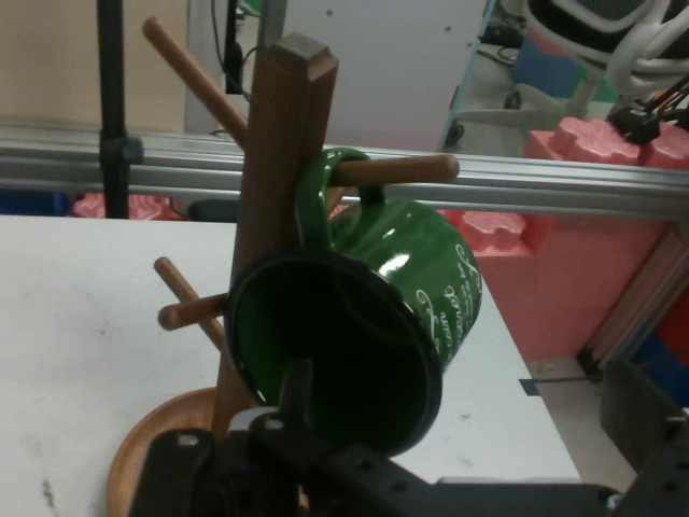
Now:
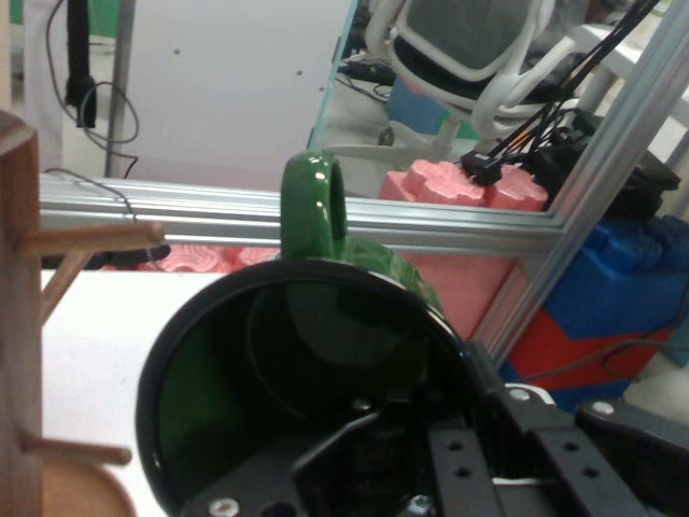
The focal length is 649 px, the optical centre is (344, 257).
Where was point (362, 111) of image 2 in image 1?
[486, 76]
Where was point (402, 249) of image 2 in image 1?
[551, 211]
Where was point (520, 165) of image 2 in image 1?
[675, 122]
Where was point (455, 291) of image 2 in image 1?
[602, 257]
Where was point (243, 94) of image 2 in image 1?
[391, 53]
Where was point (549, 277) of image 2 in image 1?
out of view
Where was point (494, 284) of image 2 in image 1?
[644, 251]
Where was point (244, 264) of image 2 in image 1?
hidden
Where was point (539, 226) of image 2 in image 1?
out of view
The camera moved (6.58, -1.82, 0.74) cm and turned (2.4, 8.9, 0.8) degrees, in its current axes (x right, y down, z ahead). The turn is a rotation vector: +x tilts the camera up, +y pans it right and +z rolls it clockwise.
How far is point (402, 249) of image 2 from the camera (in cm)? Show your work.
Same point in image 1: (551, 211)
Lens distortion: small
Without the rotation = (551, 211) rotated by (-2.4, -8.9, -0.8) degrees = (444, 237)
Shift in x = 444 - 402 = 42 px
Pixels from centre = 444 - 344 = 100 px
Depth = (focal length × move right - pixels from centre × move ahead) / shift = (649 × 6.58 - 100 × 0.74) / 42 = (4270.42 - 74) / 42 = 4196.42 / 42 = 99.9 cm
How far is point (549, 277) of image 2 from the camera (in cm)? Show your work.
Same point in image 1: out of view, so can't triangulate
Depth ≈ 121.2 cm
